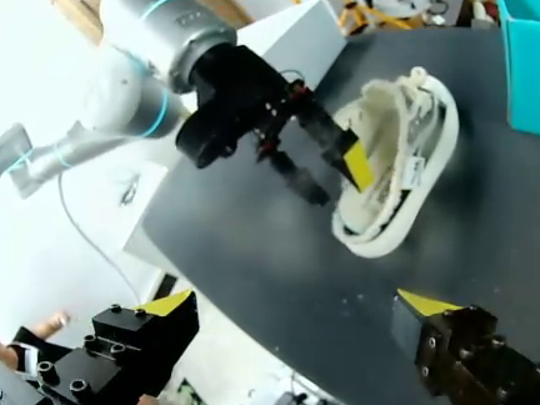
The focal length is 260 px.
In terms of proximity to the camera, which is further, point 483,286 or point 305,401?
point 305,401

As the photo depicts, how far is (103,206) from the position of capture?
4.408ft

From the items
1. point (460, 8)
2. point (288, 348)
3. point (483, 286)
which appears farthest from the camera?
point (460, 8)

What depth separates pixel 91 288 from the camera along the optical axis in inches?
53.83

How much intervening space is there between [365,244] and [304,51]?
16.61 inches

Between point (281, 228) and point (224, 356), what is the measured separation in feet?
3.796

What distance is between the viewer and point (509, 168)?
0.207m

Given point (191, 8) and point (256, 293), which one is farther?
point (256, 293)

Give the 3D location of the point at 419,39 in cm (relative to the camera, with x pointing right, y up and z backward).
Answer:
(30.5, 34.7, -41.2)

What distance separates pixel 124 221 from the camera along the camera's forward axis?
1244 mm

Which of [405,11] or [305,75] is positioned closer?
[305,75]

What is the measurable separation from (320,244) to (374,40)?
50.0 cm

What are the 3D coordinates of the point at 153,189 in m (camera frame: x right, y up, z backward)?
(-0.565, 0.062, -1.187)

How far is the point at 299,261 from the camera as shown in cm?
32.8

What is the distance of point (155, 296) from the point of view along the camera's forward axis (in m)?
1.662

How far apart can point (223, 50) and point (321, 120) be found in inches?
4.56

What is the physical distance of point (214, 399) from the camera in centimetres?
109.5

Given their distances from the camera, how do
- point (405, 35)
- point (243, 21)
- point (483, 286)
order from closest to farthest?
1. point (483, 286)
2. point (405, 35)
3. point (243, 21)

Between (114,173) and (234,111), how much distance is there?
56.90 inches

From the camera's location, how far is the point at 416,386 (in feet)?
0.562

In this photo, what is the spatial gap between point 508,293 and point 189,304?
26.2 centimetres

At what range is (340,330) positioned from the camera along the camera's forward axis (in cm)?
25.0

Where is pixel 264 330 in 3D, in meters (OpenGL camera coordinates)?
(-0.010, -0.160, -0.304)
